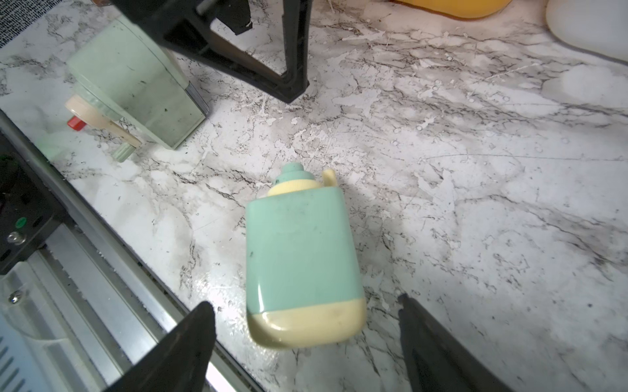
how far forward along the gripper's axis is the green sharpener seen at (302, 258) relative to the finger tips
Answer: 1.5 centimeters
left/right + up/down from the gripper's centerline to the green sharpener seen at (302, 258)
Answer: 0.3 centimeters left, 1.6 centimeters up
